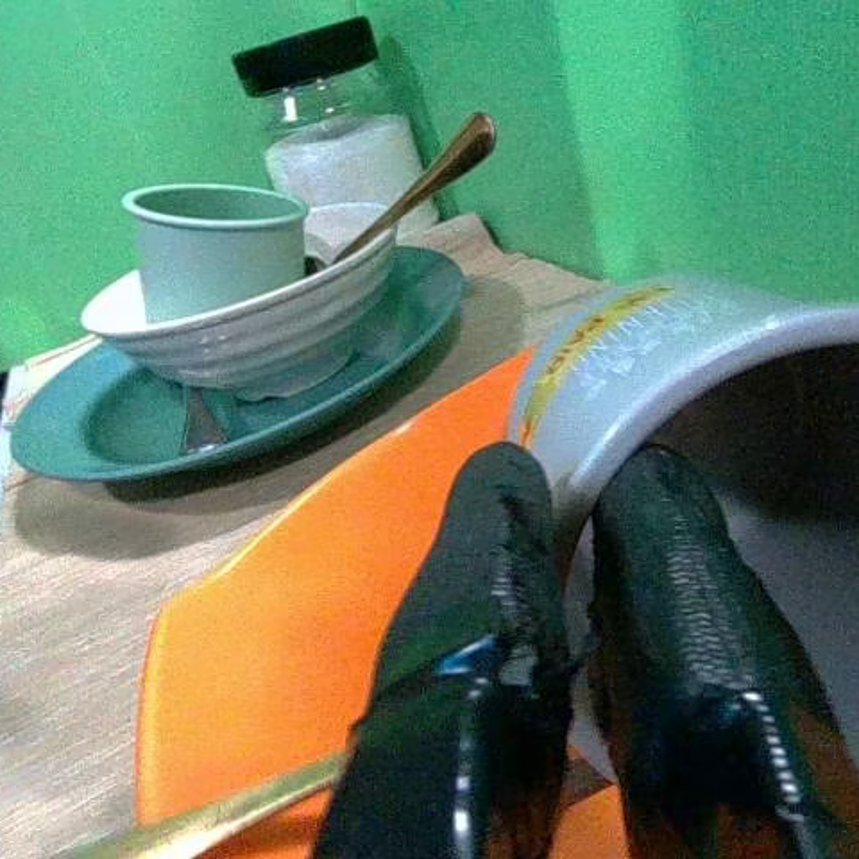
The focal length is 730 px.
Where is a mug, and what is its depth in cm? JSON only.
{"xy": [221, 246], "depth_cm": 31.0}
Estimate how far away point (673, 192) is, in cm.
30.6
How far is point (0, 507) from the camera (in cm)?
34.6
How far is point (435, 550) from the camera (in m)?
0.07
